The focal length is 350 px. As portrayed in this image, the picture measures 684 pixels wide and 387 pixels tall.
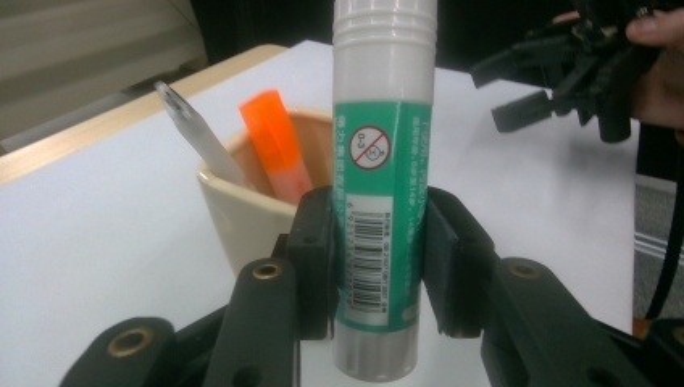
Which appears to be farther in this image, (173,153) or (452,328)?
(173,153)

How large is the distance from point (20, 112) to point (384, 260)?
1562 mm

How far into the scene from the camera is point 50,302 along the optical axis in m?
0.237

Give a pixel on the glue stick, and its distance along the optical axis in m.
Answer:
[381,162], 0.085 m

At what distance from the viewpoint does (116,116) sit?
1.531 ft

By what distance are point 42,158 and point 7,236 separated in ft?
0.505

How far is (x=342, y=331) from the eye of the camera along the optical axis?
0.308 feet

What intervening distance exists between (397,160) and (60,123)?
1905mm

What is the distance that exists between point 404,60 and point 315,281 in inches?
2.14

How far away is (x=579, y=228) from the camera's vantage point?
28.0cm

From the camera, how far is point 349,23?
8.3cm

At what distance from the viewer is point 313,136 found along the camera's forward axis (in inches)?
8.41

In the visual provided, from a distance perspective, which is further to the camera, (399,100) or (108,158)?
(108,158)

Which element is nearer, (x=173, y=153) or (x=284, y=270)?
(x=284, y=270)

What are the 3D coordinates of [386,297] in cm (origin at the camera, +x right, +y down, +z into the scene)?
(1.1, 2.6, 8.9)

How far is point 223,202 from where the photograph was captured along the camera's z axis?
0.529ft

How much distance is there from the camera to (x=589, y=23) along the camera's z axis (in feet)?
0.924

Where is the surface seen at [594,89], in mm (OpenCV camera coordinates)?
(177, -73, 244)
